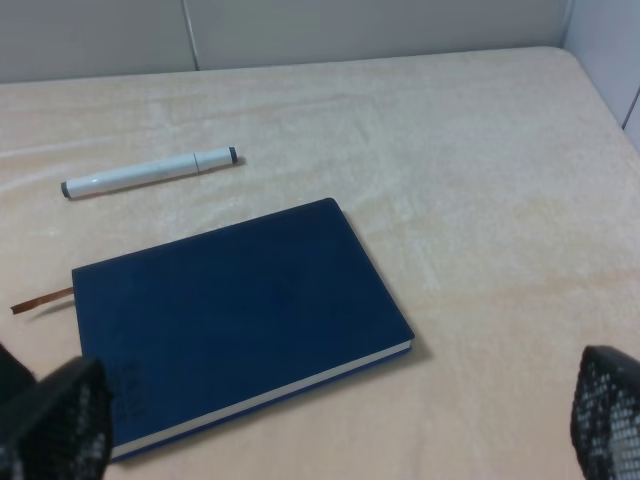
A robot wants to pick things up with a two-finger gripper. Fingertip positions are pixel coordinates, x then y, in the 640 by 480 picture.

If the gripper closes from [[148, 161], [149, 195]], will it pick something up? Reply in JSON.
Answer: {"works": true}

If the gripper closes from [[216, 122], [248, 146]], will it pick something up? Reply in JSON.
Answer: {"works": false, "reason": "misses"}

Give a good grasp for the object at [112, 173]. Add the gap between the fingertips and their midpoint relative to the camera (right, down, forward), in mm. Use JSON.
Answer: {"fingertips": [[129, 160], [139, 202]], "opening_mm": 57, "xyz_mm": [-163, -52, 530]}

